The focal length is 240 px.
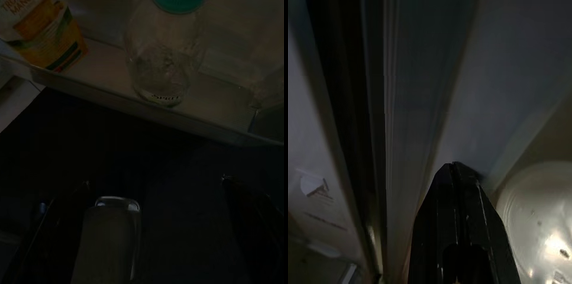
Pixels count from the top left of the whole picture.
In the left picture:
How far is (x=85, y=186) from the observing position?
12.8 centimetres

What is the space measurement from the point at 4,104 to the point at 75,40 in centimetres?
39.6

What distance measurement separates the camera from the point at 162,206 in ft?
1.937

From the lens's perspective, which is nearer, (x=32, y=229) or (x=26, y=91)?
(x=32, y=229)

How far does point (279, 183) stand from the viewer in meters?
0.600

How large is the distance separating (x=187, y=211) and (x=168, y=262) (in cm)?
12.9

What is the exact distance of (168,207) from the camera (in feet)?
1.938

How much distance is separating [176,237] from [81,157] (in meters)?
0.306

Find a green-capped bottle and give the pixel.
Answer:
[164,53]

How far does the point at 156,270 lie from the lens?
22.94 inches

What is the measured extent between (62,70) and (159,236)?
44.7 centimetres

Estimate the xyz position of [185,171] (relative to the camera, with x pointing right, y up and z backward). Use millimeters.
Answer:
(105, -71, -593)

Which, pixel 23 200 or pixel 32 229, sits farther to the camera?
pixel 23 200

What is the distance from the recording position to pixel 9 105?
599 mm

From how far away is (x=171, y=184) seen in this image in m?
0.592

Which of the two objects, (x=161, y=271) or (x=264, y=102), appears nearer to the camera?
(x=264, y=102)

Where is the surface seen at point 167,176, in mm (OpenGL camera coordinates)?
(63, -85, -593)

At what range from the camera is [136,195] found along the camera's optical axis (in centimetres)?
59.0
